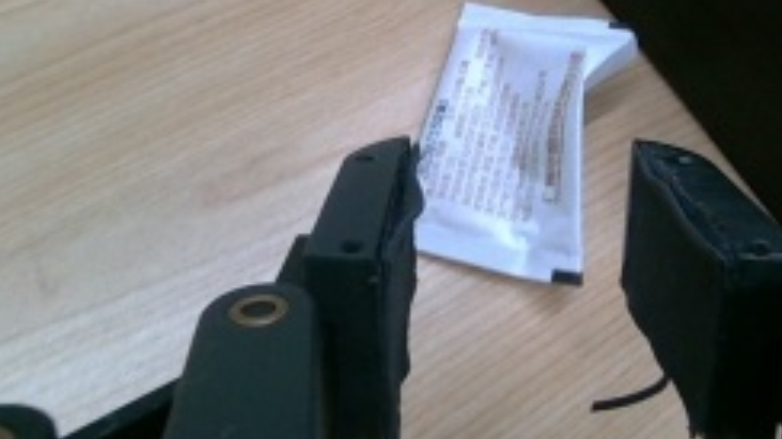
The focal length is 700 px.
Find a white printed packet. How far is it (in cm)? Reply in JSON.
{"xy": [511, 152], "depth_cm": 16.3}
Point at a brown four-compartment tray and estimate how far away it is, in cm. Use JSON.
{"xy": [745, 49], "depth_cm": 16.0}
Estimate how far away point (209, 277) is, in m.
0.14
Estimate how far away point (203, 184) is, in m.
0.15
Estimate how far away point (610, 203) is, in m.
0.17
